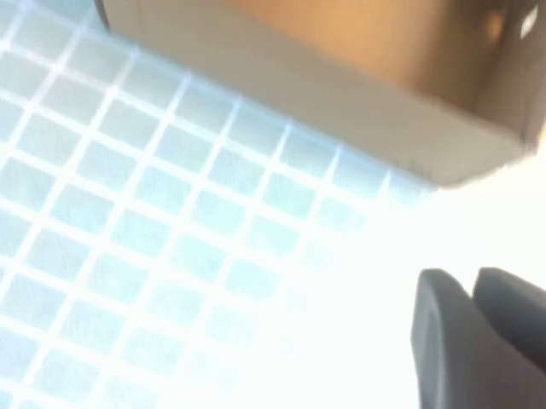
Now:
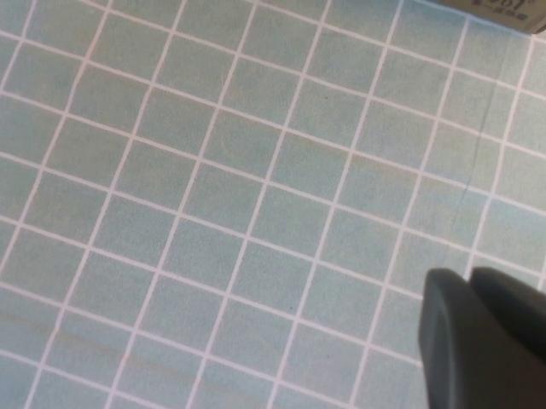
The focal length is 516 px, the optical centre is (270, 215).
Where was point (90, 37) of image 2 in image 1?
[70, 152]
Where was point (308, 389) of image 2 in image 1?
out of view
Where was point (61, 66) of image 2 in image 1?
[42, 175]
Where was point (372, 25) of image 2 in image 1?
[314, 167]
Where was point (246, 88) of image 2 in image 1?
[204, 209]
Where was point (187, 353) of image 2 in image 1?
out of view
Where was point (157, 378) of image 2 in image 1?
out of view
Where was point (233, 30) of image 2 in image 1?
[198, 158]
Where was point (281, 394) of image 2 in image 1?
out of view
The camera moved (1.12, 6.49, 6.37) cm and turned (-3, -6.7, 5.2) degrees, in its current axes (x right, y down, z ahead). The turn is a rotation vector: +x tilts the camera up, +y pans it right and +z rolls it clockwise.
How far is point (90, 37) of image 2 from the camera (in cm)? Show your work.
Match in image 1: (70, 152)
Lens distortion: small
Corrected for the turn = (70, 152) rotated by (3, 6.7, -5.2) degrees = (130, 143)
Disparity in y = 143 - 37 = 106 px
Pixels from centre = 143 - 215 = -72 px
Depth = (focal length × move down - pixels from centre × move ahead) / disparity = (516 × 6.49 - (-72) × 6.37) / 106 = (3348.84 - (-458.64)) / 106 = 3807.48 / 106 = 35.9 cm
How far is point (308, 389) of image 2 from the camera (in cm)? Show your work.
Match in image 1: out of view, so can't triangulate
Depth by eye ≈ 33.5 cm
